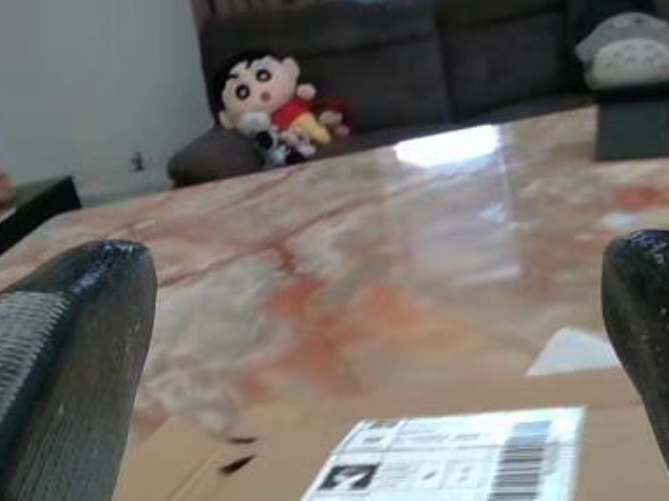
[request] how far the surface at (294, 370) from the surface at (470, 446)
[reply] 16.9 cm
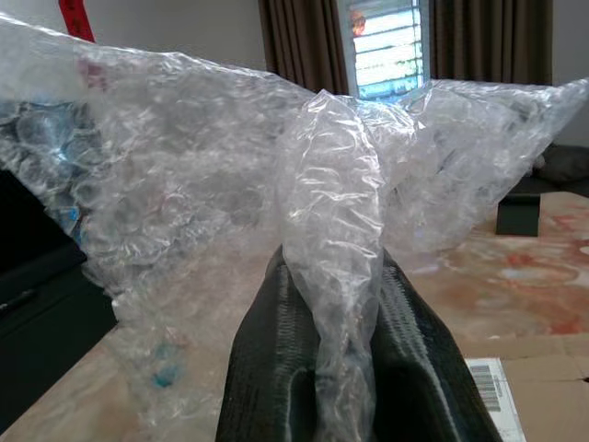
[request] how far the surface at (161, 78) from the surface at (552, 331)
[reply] 46.6 cm
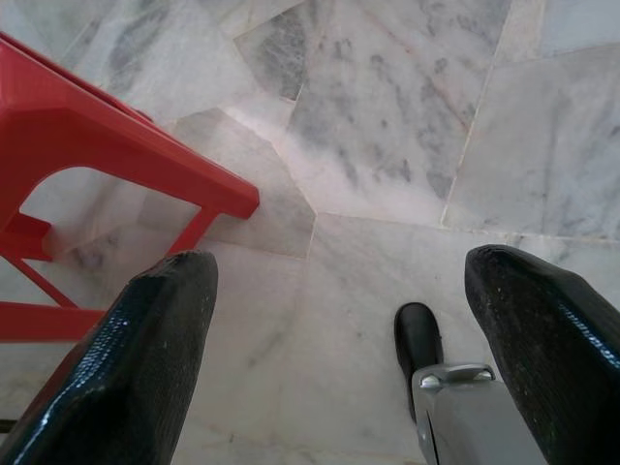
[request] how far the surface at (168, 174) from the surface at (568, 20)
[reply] 74.1 cm
